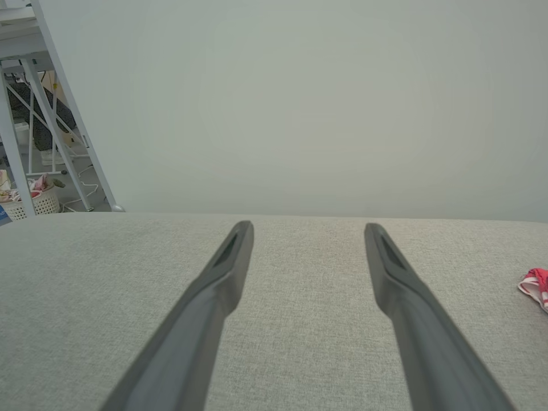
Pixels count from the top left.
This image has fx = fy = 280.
depth of pixel <342, 212>: 673 millimetres
depth at pixel <411, 361>: 63 millimetres
pixel <315, 310> observed depth: 274 millimetres
pixel <50, 291> depth from viewpoint: 350 millimetres
